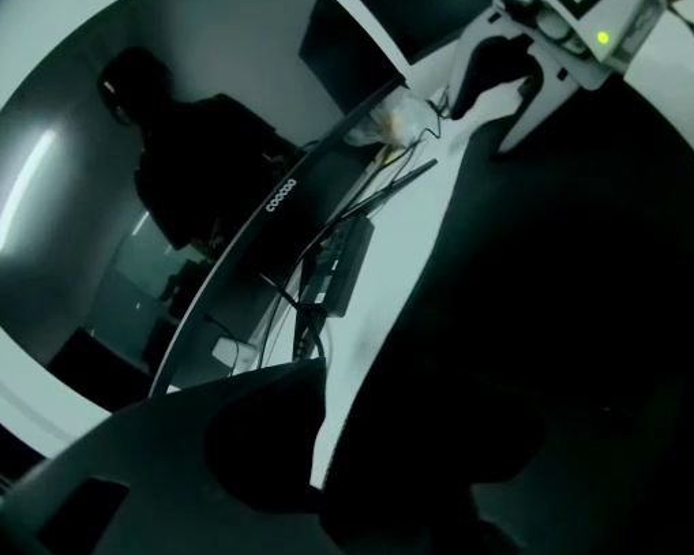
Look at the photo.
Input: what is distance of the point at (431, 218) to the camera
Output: about 19cm
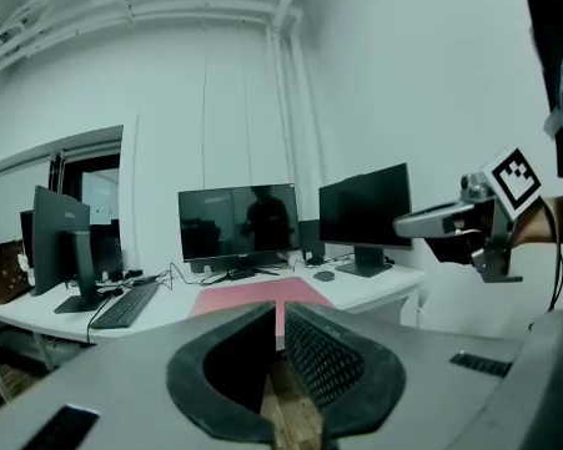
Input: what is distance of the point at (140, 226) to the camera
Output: about 101cm
